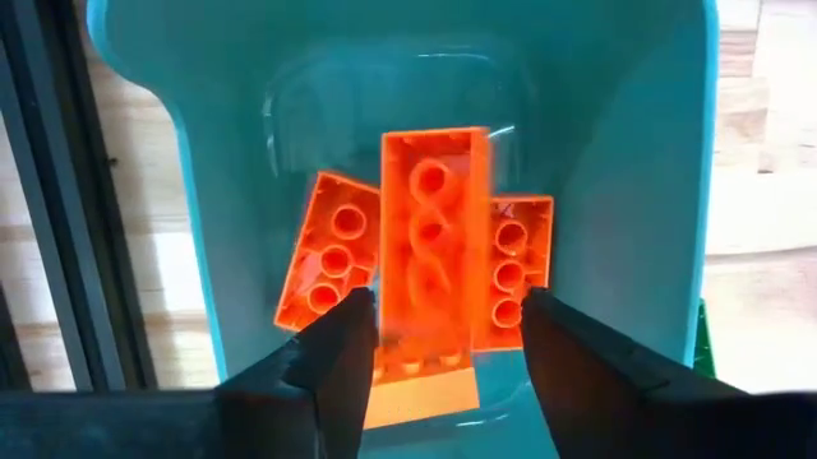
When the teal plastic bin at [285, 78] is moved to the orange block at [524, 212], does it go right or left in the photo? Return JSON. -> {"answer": "right"}
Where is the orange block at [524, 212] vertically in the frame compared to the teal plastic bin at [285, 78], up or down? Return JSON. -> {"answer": "down"}
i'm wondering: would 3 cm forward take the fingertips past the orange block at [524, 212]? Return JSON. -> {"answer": false}
